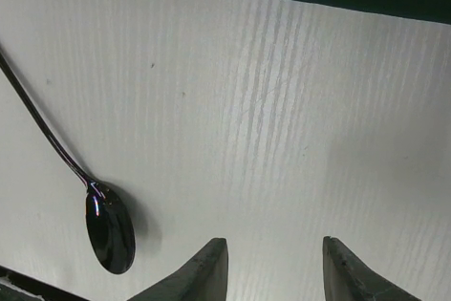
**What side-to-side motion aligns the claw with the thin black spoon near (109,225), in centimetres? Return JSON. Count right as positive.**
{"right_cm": -9.5}

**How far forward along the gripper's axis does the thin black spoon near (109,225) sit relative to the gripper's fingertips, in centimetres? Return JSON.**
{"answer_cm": 5.5}

